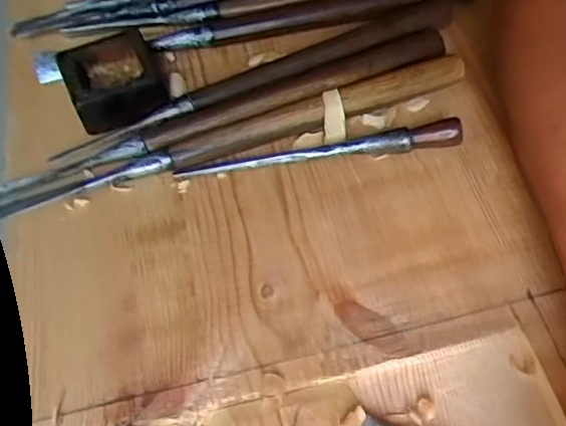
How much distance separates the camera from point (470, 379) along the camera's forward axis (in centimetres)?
25.4

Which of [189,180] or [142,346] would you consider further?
[189,180]

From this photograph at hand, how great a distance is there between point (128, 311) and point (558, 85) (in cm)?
21.3

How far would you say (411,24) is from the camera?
341mm

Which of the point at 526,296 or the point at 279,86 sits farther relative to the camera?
the point at 279,86

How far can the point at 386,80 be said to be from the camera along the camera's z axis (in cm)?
31.4

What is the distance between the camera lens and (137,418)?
0.246 metres

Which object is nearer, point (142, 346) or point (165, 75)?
point (142, 346)

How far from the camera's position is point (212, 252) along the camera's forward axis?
0.286 m

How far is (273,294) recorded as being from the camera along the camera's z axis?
27.4 cm

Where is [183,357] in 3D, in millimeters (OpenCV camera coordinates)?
(-43, 62, 260)

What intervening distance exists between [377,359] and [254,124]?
0.133 metres

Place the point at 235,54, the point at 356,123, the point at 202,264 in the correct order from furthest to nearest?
the point at 235,54 > the point at 356,123 > the point at 202,264

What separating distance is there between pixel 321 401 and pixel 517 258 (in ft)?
0.364

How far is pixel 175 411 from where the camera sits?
0.818 ft

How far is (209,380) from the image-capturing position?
0.254 m

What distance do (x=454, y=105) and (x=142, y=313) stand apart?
19.6 cm

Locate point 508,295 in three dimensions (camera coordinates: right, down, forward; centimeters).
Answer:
(10.0, 3.7, 26.5)

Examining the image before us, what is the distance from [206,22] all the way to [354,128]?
0.117 meters

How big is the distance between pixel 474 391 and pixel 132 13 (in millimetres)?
289

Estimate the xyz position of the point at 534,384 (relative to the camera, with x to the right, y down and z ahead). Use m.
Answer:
(0.106, 0.072, 0.252)

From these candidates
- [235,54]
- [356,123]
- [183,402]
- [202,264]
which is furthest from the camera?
[235,54]

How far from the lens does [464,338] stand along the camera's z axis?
25.7 centimetres
